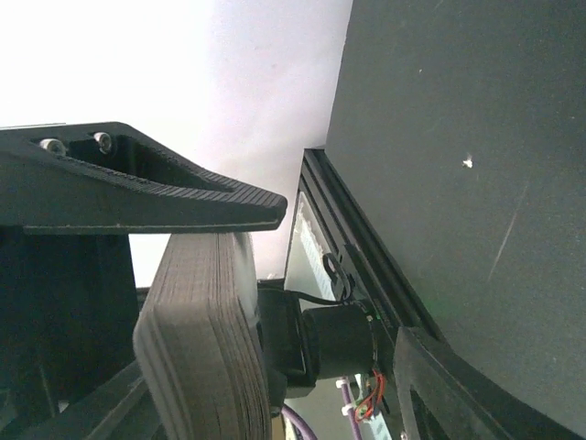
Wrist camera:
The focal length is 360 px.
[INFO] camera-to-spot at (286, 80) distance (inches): 19.3
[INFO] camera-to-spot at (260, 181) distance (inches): 22.8
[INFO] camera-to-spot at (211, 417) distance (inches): 2.5
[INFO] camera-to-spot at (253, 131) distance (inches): 20.7
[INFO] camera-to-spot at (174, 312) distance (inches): 2.3
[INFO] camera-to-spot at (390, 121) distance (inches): 12.3
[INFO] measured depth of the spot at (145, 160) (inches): 4.9
